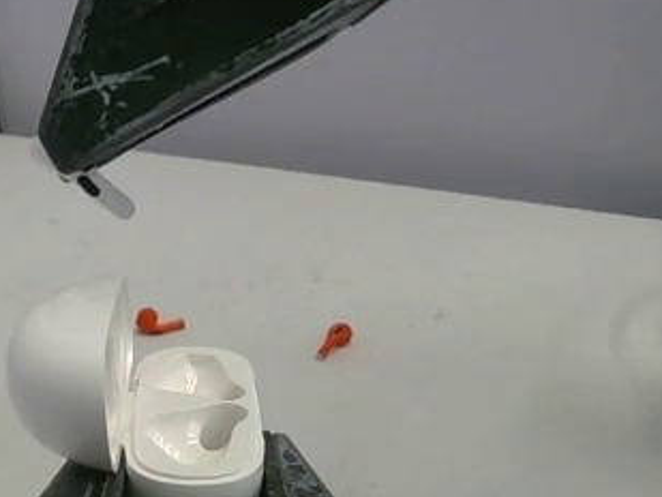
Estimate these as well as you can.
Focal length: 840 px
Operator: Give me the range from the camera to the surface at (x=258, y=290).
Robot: The depth is 0.601 meters.
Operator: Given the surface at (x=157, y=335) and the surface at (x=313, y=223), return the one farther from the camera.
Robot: Looks like the surface at (x=313, y=223).
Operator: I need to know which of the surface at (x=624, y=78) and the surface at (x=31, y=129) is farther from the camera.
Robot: The surface at (x=31, y=129) is deeper.
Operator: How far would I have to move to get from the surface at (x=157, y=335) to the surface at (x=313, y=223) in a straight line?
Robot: It's about 0.198 meters.
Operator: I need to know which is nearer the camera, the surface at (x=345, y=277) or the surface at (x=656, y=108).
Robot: The surface at (x=345, y=277) is the nearer one.
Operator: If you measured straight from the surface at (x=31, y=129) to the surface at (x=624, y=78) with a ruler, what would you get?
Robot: My estimate is 0.585 meters.
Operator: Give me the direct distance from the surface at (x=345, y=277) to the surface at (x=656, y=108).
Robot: Around 0.296 meters, point to point.
